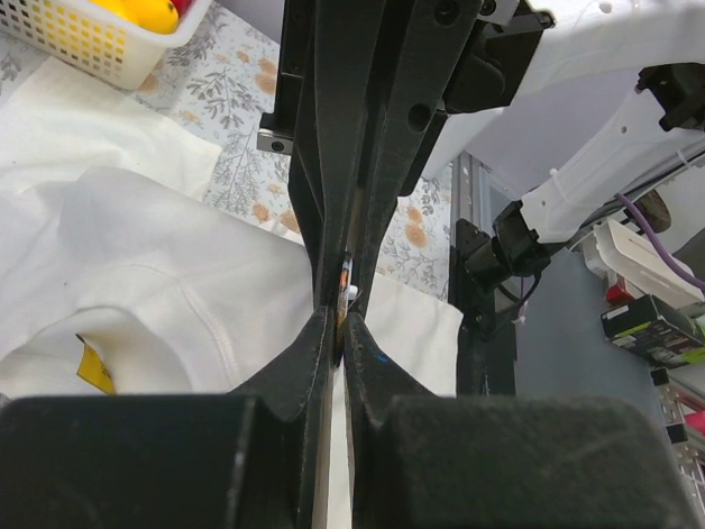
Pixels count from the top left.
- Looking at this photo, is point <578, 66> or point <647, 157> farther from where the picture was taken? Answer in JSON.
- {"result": "point <647, 157>"}
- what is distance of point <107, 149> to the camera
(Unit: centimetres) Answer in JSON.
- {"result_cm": 43.0}
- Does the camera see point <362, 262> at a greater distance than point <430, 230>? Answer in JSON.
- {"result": false}
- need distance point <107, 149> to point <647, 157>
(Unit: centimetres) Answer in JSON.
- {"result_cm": 53.0}
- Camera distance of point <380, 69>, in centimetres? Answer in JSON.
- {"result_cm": 15.1}
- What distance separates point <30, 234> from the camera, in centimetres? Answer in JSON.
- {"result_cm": 35.3}
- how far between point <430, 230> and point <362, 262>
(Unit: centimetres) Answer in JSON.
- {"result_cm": 52.5}
